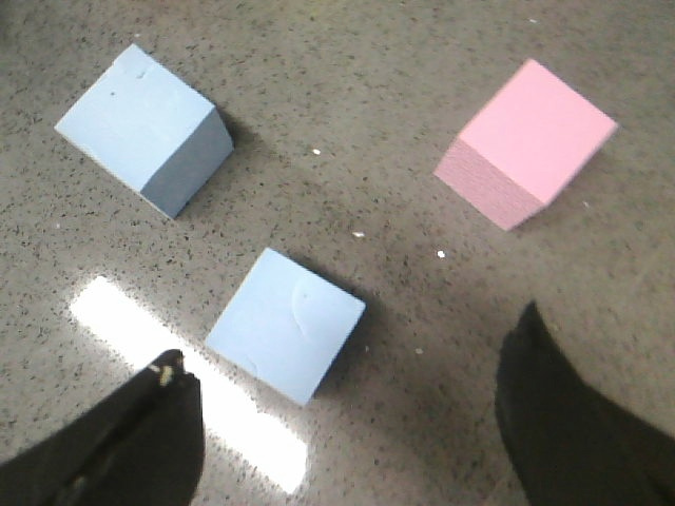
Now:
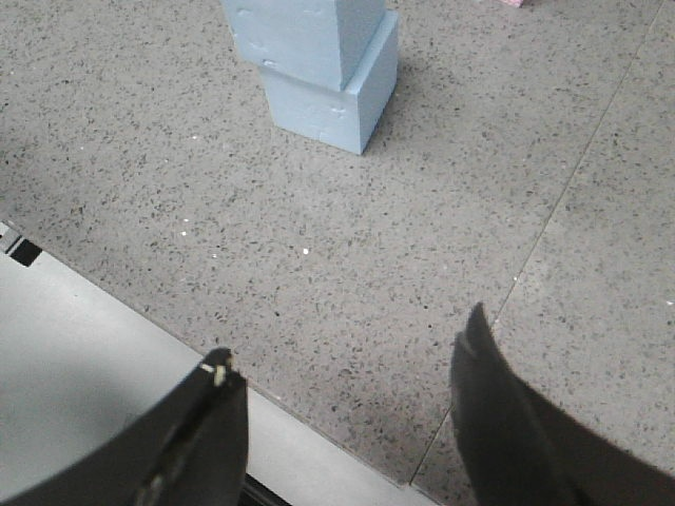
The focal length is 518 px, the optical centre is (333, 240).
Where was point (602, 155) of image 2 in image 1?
hidden
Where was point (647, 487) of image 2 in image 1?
on the gripper
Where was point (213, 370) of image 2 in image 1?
on the gripper
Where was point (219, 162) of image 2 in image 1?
hidden
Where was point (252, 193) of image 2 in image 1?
hidden
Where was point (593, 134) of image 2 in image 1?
hidden
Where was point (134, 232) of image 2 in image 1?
hidden
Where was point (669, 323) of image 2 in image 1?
out of view
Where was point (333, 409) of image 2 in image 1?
out of view
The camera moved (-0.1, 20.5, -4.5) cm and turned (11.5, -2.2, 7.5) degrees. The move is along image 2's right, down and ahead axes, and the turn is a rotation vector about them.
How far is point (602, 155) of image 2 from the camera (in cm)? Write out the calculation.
Same point in image 1: hidden, so can't triangulate
Estimated depth ≈ 31.2 cm
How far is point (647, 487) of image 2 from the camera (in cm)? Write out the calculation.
Same point in image 1: it moves with the camera, so can't triangulate
Estimated depth ≈ 6.2 cm
